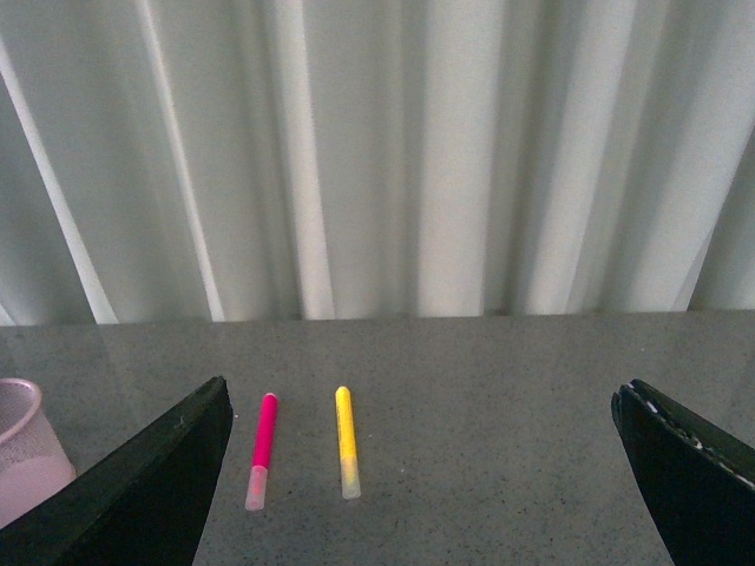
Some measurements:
In an upside-down mirrored copy of this picture, flipped only top to bottom, which half holds the cup: left or right? -> Left.
Hand placement for shoving the cup toward the gripper: right or left side of it, from the camera's view? -> Left.
